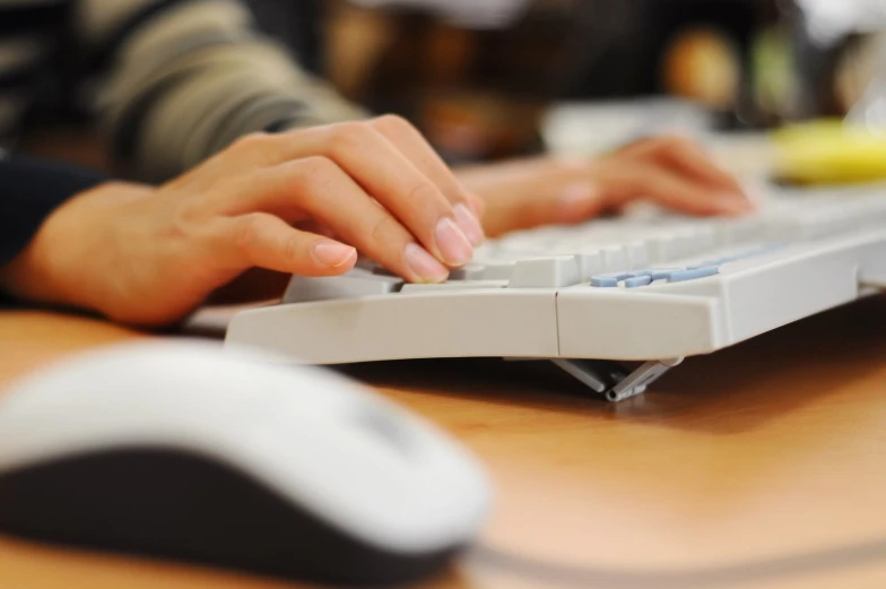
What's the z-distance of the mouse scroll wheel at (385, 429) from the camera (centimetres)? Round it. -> 29 cm
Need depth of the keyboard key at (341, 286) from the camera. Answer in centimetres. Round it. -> 40 cm
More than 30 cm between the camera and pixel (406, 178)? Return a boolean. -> true
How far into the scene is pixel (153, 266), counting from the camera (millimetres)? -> 439 mm
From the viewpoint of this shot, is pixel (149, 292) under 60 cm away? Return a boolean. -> true
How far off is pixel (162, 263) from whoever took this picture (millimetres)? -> 435 mm
